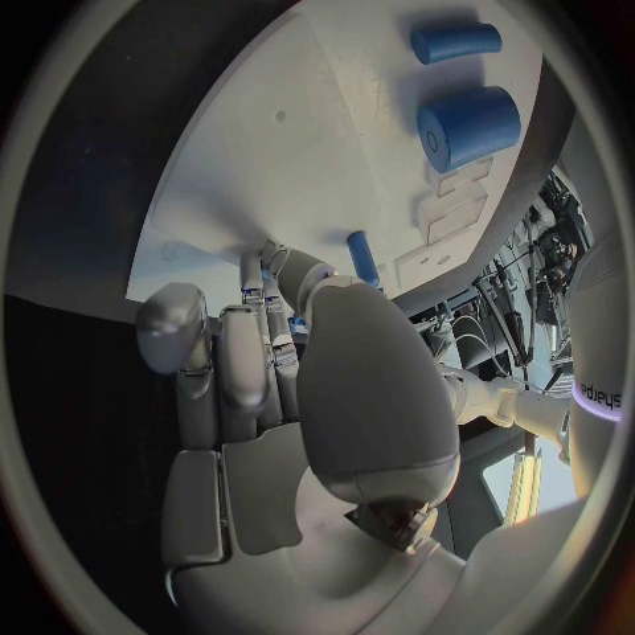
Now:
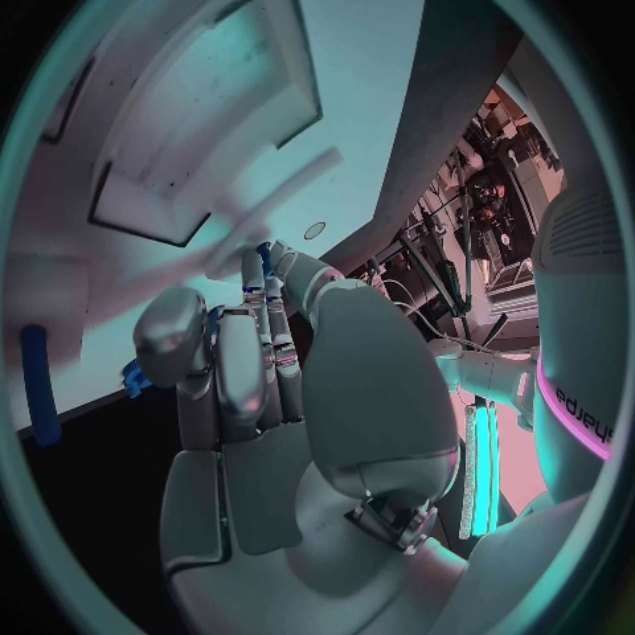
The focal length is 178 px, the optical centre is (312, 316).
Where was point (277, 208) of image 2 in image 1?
[441, 244]
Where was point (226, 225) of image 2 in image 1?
[421, 245]
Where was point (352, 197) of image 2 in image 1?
[463, 247]
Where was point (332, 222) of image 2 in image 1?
[450, 259]
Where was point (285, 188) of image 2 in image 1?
[446, 237]
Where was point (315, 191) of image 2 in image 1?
[454, 241]
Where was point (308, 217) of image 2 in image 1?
[445, 253]
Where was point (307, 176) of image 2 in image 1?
[455, 234]
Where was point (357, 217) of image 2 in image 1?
[460, 259]
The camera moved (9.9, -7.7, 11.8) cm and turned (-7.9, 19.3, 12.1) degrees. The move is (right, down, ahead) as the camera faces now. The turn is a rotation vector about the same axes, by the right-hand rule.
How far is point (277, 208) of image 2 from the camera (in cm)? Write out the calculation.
Same point in image 1: (441, 244)
Lens distortion: too large to triangulate
Depth by eye ≈ 10.1 cm
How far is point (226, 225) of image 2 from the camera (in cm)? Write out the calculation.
Same point in image 1: (421, 245)
Lens distortion: too large to triangulate
Depth by eye ≈ 9.3 cm
